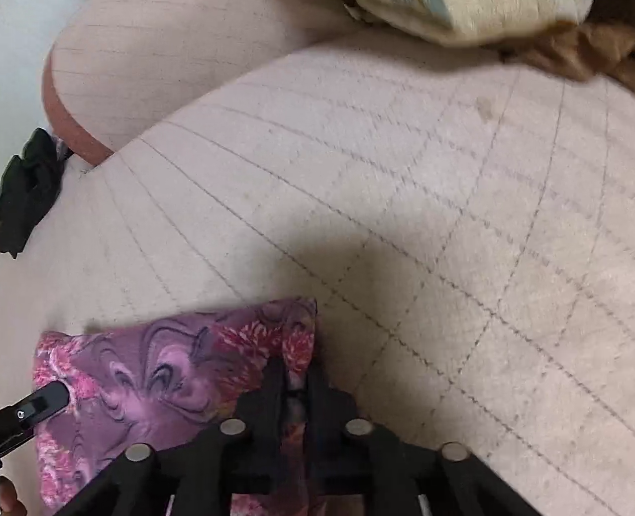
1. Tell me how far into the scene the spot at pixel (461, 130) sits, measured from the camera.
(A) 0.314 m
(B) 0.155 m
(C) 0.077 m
B
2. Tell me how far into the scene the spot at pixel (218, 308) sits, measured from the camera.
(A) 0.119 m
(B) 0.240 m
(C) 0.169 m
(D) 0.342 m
C
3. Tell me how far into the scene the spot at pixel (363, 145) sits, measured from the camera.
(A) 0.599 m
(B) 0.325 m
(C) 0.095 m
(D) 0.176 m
D
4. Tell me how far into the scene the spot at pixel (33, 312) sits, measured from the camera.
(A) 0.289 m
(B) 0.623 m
A
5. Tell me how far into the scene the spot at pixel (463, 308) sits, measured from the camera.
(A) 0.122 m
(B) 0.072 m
A
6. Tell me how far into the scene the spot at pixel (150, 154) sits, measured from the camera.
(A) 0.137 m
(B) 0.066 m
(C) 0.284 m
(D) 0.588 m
C
